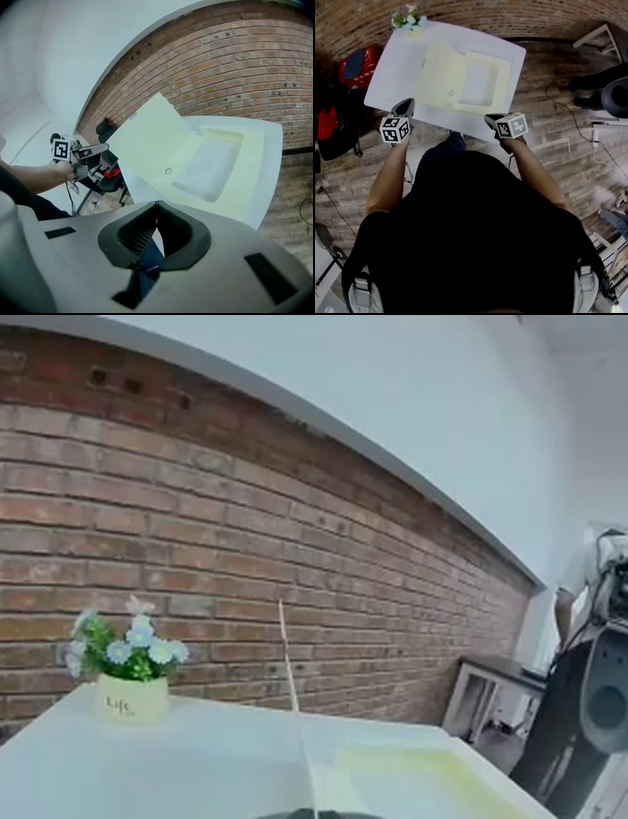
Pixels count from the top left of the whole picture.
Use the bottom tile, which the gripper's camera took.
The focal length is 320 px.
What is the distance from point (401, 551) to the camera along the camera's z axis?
4.196ft

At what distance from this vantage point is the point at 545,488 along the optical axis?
203.4cm

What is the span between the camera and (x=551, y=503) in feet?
7.201

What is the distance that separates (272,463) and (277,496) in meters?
0.091

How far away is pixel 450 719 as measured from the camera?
178.6cm

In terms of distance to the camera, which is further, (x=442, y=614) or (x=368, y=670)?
(x=442, y=614)

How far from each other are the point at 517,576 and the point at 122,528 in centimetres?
264.3

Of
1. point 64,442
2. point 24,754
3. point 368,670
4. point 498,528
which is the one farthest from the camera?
point 498,528

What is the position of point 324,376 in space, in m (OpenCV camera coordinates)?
(0.026, -0.470, 0.772)

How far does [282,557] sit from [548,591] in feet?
9.497

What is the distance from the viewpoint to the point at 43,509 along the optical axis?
1.758ft

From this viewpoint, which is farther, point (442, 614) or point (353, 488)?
point (442, 614)

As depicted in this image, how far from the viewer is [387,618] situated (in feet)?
4.165

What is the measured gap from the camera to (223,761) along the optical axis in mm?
389

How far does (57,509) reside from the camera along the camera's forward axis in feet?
1.820

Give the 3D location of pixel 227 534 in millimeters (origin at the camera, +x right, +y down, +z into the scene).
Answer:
(-215, -87, 806)

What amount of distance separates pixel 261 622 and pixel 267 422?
54.2cm
